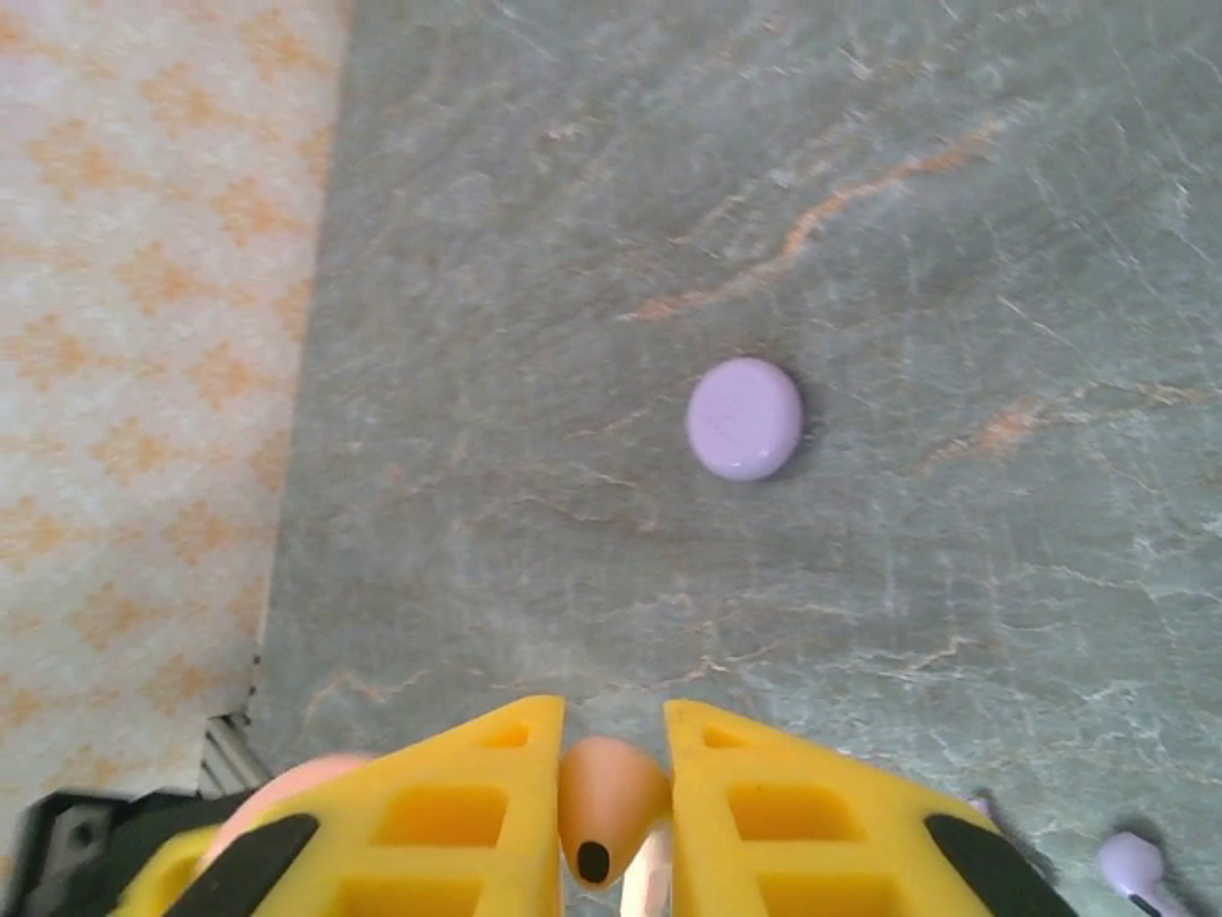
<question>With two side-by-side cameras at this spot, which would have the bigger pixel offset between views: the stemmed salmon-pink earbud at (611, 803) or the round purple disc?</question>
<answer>the stemmed salmon-pink earbud</answer>
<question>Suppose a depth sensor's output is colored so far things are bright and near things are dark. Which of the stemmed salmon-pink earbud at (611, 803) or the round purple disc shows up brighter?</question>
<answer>the round purple disc</answer>
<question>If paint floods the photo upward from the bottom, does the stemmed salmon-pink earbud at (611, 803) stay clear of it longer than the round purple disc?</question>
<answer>no</answer>
